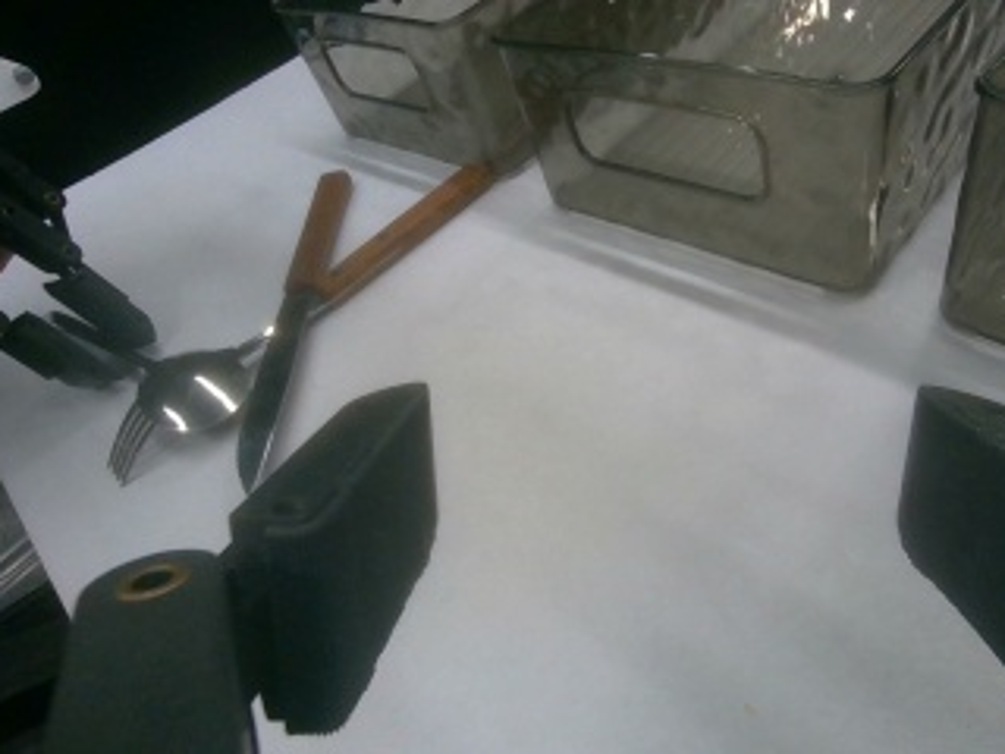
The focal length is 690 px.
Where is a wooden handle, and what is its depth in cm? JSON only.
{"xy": [469, 180], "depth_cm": 32.5}
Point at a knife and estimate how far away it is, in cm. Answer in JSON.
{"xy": [315, 290], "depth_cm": 29.4}
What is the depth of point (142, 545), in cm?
23.1
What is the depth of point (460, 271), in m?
0.293
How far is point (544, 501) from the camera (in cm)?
20.8
